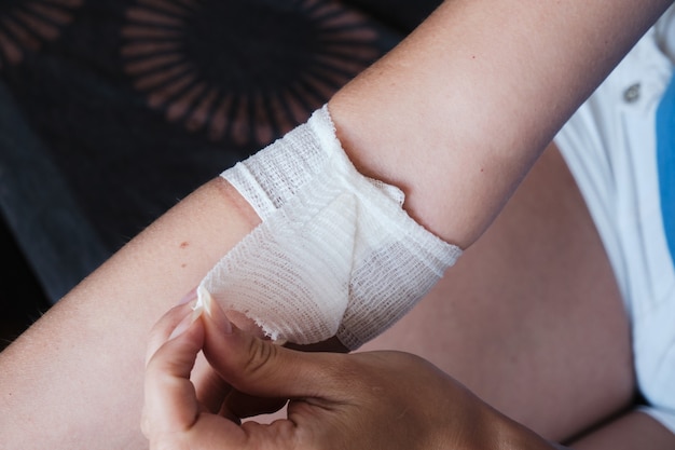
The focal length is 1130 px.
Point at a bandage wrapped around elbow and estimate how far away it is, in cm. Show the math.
Location: (324, 244)
Endpoints: (237, 164), (401, 315)
Apparent size = sqrt((401 - 237)^2 + (315 - 164)^2) = 223 px
Physical size: about 9.0 cm
Depth = focal length * physical size / apparent size = 1130 * 9.0 / 223 = 45.6 cm
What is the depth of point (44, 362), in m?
0.45
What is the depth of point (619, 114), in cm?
57.6
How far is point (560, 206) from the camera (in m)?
0.57
